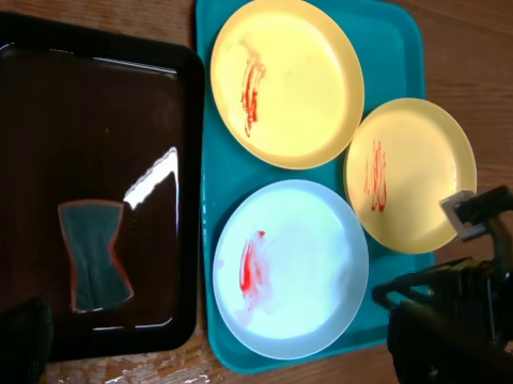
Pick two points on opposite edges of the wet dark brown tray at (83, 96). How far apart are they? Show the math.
True size ≈ 27.7 cm
Edges: (68, 358), (91, 30)
Size in pixels = sqrt((91 - 68)^2 + (358 - 30)^2) = 329 px
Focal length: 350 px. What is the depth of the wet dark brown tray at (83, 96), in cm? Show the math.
Distance from the camera = focal length * true size / size in pixels = 350 * 27.7 / 329 = 29.5 cm
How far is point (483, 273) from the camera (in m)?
0.27
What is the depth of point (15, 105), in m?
0.30
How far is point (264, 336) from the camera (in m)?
0.36
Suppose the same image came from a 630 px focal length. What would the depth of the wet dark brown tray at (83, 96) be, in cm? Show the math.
Distance from the camera = focal length * true size / size in pixels = 630 * 27.7 / 329 = 53.0 cm
